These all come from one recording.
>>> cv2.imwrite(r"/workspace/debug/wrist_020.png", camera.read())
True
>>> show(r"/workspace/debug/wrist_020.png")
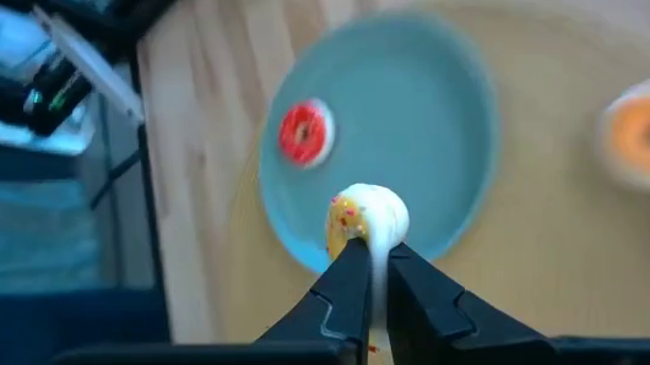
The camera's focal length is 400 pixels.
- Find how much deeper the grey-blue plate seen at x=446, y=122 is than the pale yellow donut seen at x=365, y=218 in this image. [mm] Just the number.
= 147
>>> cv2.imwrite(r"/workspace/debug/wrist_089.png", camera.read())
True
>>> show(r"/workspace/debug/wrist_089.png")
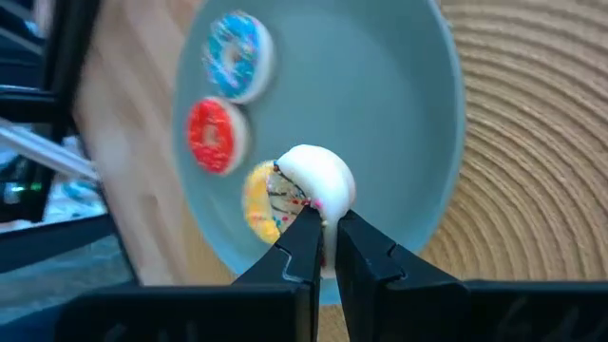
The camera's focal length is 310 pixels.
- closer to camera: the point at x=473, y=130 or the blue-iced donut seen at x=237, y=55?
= point at x=473, y=130
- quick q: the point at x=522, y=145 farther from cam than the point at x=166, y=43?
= No
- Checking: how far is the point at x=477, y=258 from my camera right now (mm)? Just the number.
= 125
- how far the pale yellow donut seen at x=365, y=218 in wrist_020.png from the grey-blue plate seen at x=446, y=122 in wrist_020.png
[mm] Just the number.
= 168
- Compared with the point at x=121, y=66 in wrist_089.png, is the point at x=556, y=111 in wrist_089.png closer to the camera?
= Yes
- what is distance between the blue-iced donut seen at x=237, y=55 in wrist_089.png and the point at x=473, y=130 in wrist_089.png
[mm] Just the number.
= 127
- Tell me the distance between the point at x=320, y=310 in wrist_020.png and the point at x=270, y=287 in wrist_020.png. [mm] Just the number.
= 278
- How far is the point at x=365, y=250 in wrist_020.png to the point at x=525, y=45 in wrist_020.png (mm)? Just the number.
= 201
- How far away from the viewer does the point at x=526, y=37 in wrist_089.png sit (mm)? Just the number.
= 108
